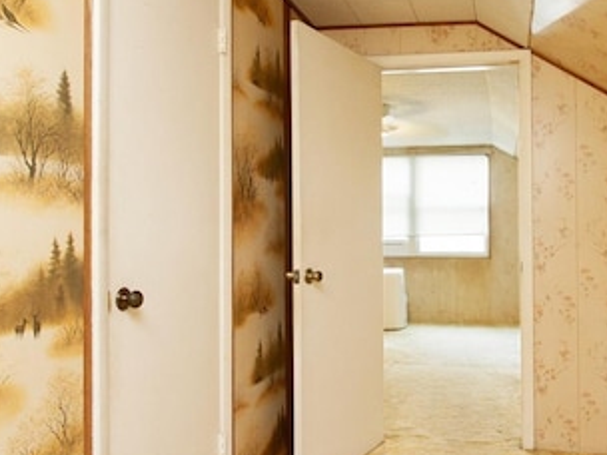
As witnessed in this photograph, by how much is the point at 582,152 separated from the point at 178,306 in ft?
6.27

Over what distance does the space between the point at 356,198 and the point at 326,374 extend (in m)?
0.80

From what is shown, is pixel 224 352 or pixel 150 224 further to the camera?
pixel 224 352

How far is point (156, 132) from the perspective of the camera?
1764 mm

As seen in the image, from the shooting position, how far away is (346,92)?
8.58ft

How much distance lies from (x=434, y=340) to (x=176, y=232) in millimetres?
4249

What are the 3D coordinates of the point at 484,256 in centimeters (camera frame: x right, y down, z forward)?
(218, 35, 655)

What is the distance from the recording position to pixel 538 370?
2.58 metres

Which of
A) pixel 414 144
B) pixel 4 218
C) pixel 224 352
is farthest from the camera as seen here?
pixel 414 144

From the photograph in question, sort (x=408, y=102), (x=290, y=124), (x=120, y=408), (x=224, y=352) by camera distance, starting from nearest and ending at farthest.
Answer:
(x=120, y=408), (x=224, y=352), (x=290, y=124), (x=408, y=102)

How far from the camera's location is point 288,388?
8.93 ft

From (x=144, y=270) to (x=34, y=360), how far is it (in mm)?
406

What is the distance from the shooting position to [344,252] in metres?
2.56

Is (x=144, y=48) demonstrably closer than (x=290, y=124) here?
Yes

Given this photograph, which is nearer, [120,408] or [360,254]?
[120,408]

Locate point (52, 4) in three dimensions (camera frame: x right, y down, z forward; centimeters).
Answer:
(-54, -50, 143)

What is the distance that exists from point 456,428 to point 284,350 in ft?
3.47

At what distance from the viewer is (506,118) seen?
504cm

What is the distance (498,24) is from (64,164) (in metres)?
2.01

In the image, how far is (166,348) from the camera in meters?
1.79

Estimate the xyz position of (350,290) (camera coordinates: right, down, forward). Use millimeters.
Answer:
(228, 288, 2603)

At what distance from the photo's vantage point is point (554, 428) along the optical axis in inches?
100

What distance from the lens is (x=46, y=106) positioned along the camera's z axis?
141 centimetres
